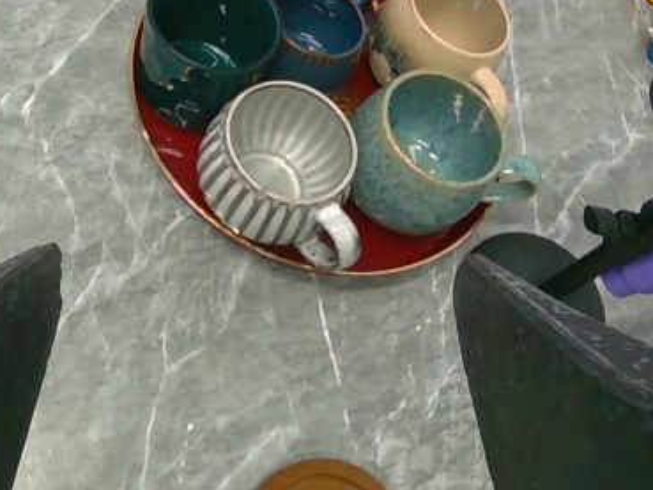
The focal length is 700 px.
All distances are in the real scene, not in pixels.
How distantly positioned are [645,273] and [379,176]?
0.17 m

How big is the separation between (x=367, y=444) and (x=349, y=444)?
0.01 meters

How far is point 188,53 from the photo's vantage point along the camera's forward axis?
0.49 metres

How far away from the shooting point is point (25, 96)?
0.46m

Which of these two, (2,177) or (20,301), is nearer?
(20,301)

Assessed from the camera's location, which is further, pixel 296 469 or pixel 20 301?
pixel 296 469

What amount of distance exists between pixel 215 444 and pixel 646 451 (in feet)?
1.23

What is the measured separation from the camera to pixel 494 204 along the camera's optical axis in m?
0.57

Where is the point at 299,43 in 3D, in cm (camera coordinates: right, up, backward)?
(-2.0, 15.6, -52.4)

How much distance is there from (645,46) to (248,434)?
568mm

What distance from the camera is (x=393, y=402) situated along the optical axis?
47.3 cm

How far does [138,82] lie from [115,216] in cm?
9.6

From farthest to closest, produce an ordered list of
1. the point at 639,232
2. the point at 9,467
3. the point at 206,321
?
the point at 206,321
the point at 639,232
the point at 9,467

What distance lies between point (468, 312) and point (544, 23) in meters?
0.61

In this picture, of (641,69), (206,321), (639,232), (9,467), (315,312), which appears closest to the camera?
(9,467)

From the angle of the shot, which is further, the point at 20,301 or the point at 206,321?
the point at 206,321

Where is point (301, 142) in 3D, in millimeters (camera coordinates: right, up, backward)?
(-17, 71, -474)

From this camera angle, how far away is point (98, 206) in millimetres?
451

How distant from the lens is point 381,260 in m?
0.49

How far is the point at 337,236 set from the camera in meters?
0.42

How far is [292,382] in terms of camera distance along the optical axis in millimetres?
454

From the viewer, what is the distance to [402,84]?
465mm

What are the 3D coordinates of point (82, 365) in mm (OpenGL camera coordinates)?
(-146, -71, -412)
